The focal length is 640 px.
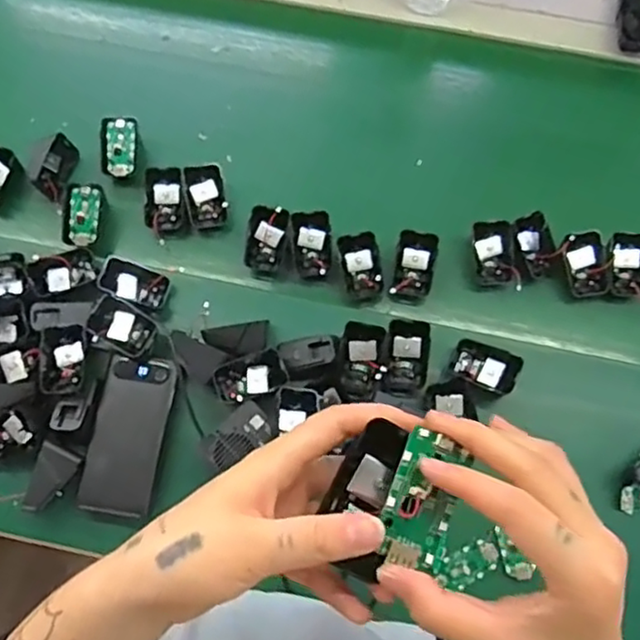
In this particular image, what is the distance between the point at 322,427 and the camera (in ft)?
1.035

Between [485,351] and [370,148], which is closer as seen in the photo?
[485,351]

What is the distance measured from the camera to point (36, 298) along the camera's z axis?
672 millimetres

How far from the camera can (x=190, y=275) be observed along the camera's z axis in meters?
0.715

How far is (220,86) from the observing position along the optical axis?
80.7 centimetres

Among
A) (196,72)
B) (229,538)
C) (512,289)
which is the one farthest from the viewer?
(196,72)

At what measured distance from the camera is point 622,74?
0.820 metres

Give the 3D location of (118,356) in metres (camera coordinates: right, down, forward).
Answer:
(-0.208, 0.037, 0.669)

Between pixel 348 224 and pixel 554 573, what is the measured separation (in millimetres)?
585

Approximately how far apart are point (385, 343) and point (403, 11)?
47.0cm

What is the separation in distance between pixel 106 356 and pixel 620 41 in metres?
0.730

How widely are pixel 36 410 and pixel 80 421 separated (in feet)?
0.151

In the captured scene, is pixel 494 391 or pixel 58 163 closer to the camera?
pixel 494 391

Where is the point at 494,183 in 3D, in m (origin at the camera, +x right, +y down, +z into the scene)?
(0.241, -0.188, 0.883)

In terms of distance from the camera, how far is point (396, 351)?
0.673m

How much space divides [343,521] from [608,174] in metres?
0.746

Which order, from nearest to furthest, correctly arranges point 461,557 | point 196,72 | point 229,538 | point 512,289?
point 229,538 → point 461,557 → point 512,289 → point 196,72

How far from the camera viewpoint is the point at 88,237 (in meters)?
0.723

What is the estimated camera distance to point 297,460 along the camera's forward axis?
1.020 feet

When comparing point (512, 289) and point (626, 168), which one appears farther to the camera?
point (626, 168)

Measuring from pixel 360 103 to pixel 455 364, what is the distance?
37.3 centimetres

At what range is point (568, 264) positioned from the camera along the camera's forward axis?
0.698 meters

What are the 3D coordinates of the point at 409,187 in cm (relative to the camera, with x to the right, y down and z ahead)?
(11.8, -17.3, 83.8)
